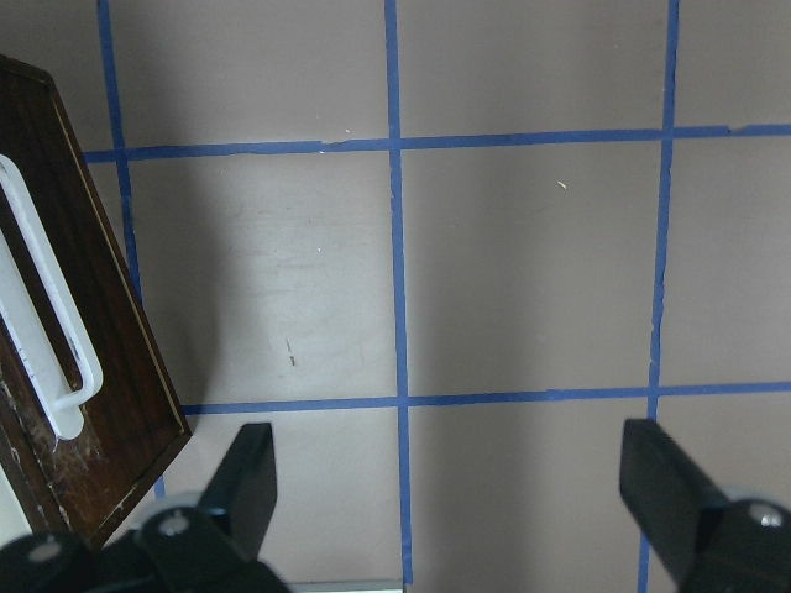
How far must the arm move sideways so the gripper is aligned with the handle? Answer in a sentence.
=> Measured sideways from the fingers, the position of the handle is 0.228m left.
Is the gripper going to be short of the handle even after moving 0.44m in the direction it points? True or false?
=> false
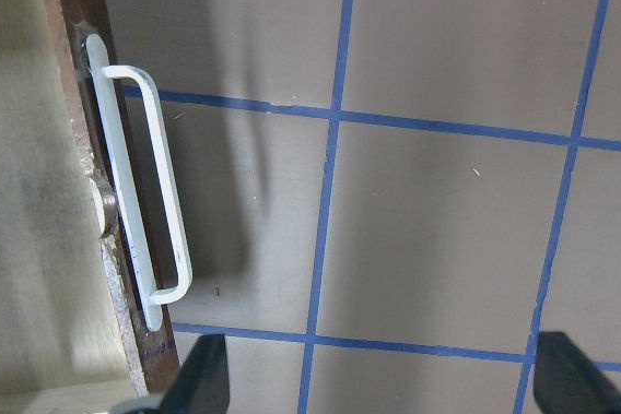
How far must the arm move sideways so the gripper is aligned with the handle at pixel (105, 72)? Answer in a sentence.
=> Measured sideways from the fingers, the position of the handle is 0.171m left.
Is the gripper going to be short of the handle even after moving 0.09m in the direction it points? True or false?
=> true
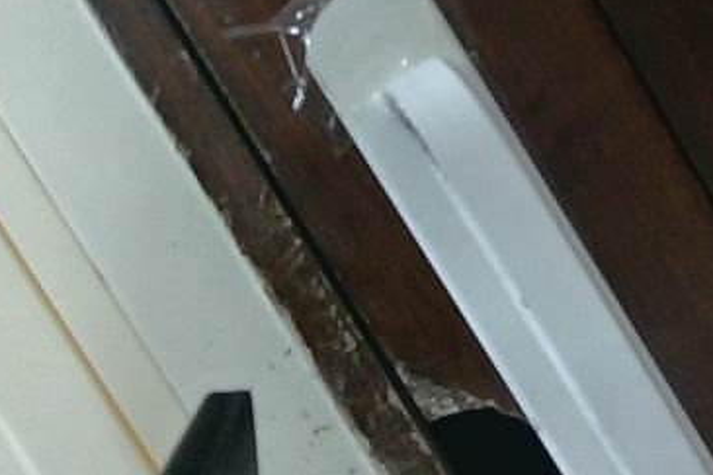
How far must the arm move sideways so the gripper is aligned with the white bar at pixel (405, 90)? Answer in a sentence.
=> Measured sideways from the fingers, the position of the white bar at pixel (405, 90) is 0.022m left.
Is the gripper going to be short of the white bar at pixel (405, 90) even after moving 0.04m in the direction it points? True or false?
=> false
